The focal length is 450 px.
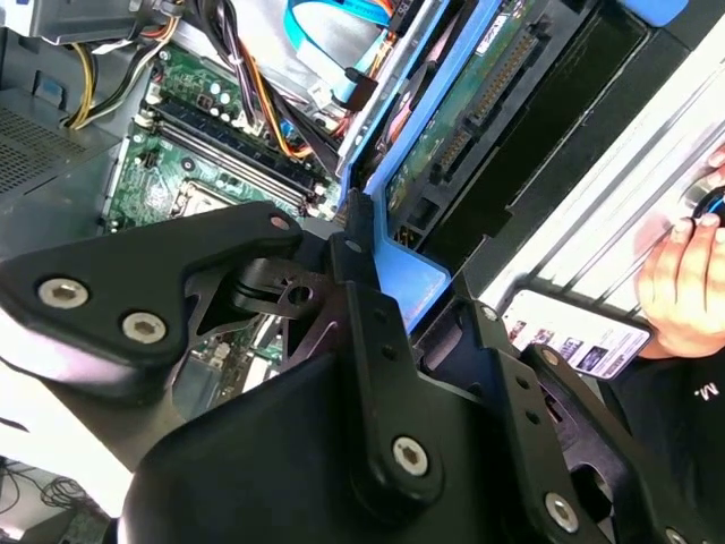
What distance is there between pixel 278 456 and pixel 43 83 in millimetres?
421

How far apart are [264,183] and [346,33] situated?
5.22 inches

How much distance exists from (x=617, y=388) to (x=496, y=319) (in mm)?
648

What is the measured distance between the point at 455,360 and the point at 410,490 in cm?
6.0

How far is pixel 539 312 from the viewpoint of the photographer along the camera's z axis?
448 mm

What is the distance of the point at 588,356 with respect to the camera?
0.48 metres

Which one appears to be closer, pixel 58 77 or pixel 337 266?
pixel 337 266

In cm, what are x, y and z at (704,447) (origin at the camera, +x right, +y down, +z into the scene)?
(38.6, 20.0, 49.9)

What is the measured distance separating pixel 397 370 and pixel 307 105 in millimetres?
274

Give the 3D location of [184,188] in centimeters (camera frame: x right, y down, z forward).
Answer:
(-15.3, -7.0, 38.6)

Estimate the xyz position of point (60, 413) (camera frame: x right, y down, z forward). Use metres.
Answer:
(-0.042, 0.020, 0.063)

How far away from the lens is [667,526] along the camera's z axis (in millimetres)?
78

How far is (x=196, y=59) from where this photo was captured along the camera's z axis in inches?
13.51

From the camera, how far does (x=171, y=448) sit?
0.186 ft

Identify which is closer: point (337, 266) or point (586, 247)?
point (337, 266)

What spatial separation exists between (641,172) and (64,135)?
47.6cm

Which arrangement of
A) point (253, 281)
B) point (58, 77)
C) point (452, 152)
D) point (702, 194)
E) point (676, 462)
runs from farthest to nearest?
point (676, 462), point (702, 194), point (58, 77), point (452, 152), point (253, 281)

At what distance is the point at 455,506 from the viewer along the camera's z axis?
68 millimetres

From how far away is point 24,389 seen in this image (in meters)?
0.06

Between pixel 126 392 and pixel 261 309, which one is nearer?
pixel 126 392

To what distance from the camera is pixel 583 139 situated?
201 mm

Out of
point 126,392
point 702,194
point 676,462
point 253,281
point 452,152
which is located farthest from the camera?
point 676,462

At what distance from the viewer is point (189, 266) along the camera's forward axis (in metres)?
0.08
